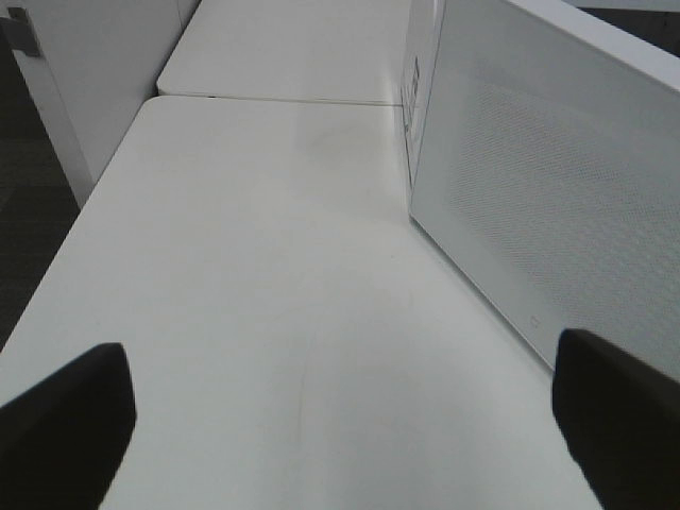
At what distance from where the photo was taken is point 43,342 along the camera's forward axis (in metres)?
0.44

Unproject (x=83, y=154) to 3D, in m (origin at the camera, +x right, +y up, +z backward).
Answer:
(-0.271, 0.082, -0.562)

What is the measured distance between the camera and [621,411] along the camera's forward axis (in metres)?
0.10

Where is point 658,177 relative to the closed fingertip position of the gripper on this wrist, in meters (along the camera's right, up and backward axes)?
(0.180, 0.062, -0.178)

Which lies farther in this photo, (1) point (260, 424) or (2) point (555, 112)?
(1) point (260, 424)

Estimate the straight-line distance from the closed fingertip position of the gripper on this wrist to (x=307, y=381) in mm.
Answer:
314

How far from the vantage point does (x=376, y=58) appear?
81.6cm

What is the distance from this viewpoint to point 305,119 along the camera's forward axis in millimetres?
692

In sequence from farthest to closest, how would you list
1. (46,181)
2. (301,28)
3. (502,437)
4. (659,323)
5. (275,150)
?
1. (46,181)
2. (301,28)
3. (275,150)
4. (502,437)
5. (659,323)

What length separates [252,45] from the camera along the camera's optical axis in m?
0.83

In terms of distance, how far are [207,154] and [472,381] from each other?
39.7 cm

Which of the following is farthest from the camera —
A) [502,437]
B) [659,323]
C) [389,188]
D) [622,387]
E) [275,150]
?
[275,150]

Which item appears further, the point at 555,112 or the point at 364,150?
the point at 364,150

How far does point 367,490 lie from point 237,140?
43.5 cm

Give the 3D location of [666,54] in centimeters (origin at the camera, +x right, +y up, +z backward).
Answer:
(18.5, 10.0, -29.8)

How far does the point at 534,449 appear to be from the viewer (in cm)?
39.0

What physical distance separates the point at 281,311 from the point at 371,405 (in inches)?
4.59

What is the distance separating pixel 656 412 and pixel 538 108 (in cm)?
30.4

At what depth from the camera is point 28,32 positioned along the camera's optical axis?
1.533ft

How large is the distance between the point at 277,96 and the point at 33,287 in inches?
36.93

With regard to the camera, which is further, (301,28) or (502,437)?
(301,28)

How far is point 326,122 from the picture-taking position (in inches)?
27.08

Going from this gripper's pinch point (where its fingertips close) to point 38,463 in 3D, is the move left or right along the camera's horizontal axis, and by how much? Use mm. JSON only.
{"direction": "left", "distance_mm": 49}

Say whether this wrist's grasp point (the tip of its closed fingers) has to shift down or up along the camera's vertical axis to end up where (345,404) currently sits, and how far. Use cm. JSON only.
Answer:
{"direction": "down", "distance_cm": 10.2}

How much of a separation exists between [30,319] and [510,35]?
44.6 cm

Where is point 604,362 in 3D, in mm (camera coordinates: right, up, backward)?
(50, -25, -100)

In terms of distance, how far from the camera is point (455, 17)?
1.299ft
